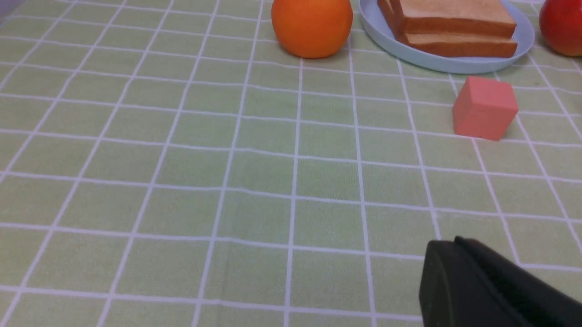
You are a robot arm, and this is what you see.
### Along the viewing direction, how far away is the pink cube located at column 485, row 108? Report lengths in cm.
About 31.8cm.

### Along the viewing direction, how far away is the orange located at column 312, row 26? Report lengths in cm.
About 36.3cm.

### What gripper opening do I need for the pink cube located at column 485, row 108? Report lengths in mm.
Close to 48mm.

